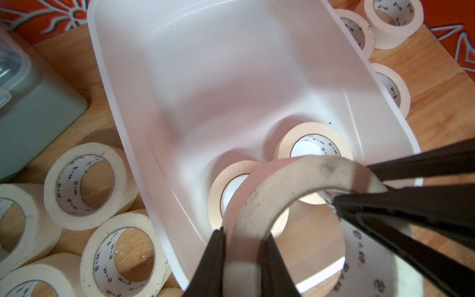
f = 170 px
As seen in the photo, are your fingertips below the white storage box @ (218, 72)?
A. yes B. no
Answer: A
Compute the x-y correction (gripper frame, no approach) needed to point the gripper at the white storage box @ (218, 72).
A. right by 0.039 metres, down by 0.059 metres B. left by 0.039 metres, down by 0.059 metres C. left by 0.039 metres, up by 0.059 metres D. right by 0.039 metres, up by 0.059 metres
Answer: C
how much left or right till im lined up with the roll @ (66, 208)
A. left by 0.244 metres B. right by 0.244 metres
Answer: A
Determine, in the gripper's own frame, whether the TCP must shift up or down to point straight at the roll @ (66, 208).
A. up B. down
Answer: B
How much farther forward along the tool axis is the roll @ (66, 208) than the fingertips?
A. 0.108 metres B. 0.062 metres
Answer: A
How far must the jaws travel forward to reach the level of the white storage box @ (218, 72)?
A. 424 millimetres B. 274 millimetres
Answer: B
